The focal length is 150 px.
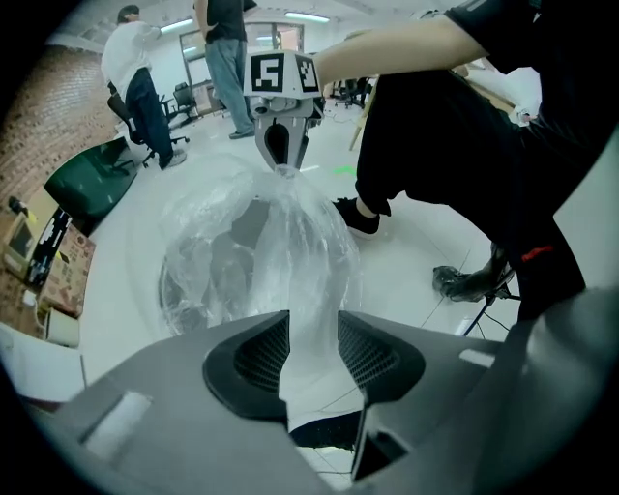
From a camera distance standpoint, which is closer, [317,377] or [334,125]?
[317,377]

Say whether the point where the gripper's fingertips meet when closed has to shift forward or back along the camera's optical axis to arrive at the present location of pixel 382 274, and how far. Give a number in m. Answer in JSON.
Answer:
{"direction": "forward", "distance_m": 0.366}

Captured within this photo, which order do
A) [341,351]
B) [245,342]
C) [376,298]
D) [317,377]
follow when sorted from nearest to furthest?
[245,342], [341,351], [317,377], [376,298]

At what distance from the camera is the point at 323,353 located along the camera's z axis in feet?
1.11

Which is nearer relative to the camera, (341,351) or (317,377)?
(341,351)

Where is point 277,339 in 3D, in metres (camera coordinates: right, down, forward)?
(-0.025, 0.071, 0.093)

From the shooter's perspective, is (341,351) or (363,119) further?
(363,119)

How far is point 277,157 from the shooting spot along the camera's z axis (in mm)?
228

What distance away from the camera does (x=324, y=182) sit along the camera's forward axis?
0.77 metres

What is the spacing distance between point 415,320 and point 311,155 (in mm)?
1102

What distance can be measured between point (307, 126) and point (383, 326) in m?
0.26

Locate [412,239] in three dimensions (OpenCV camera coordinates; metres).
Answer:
(0.435, -0.015, 0.561)

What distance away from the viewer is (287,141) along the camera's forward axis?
0.20 metres

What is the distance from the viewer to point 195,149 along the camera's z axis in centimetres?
113.9

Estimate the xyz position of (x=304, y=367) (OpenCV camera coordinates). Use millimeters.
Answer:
(-21, 332, 316)

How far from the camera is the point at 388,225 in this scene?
59.3cm

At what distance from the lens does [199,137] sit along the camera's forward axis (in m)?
1.39

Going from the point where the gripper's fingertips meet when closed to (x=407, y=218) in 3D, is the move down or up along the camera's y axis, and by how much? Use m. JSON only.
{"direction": "up", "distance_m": 0.168}

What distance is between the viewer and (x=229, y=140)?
1188mm

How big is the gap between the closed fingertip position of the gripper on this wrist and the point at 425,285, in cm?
54.3

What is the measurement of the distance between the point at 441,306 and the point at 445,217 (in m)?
0.54

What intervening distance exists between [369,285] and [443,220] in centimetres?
62.0

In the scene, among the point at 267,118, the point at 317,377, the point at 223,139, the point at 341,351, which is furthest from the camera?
the point at 223,139

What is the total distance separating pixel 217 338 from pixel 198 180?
42.90 inches

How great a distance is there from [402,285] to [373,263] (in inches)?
5.15

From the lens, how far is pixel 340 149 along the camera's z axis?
1.03 m

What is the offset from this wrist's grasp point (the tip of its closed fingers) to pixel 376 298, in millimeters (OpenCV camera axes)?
(201, 126, 322)
